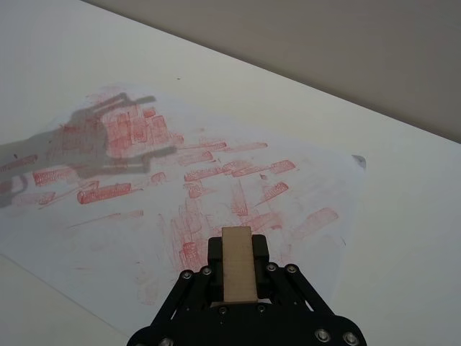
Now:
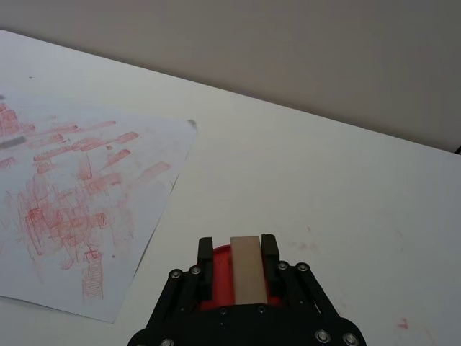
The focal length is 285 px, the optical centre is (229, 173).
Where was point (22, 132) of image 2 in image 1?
[171, 144]
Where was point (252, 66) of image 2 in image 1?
[440, 96]
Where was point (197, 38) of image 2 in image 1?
[370, 54]
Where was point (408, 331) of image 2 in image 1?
out of view
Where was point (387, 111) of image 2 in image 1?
out of view
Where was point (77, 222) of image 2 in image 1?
hidden
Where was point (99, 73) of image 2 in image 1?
[245, 82]
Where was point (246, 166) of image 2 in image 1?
[438, 234]
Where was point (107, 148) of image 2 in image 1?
[261, 177]
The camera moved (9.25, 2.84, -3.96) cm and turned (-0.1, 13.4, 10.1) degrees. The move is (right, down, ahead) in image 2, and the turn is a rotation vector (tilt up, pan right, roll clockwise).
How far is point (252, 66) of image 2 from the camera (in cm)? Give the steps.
Same point in image 1: (440, 96)
Lens distortion: small
With the camera's turn undone = (440, 96) rotated by (0.1, -13.4, -10.1) degrees = (337, 79)
Disparity in x = 337 − 252 = 85 px
Pixels from centre = 337 − 229 = 108 px
Depth = (focal length × move right − pixels from centre × move ahead) ÷ disparity = (285 × 9.25 − 108 × (-3.96)) ÷ 85 = (2636.25 − (-427.68)) ÷ 85 = 3063.93 ÷ 85 = 36.0 cm
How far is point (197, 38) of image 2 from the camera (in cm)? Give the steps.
Same point in image 1: (370, 54)
Lens distortion: small
With the camera's turn undone = (370, 54) rotated by (0.1, -13.4, -10.1) degrees = (274, 46)
Disparity in x = 274 − 197 = 77 px
Pixels from centre = 274 − 229 = 45 px
Depth = (focal length × move right − pixels from centre × move ahead) ÷ disparity = (285 × 9.25 − 45 × (-3.96)) ÷ 77 = (2636.25 − (-178.2)) ÷ 77 = 2814.45 ÷ 77 = 36.6 cm
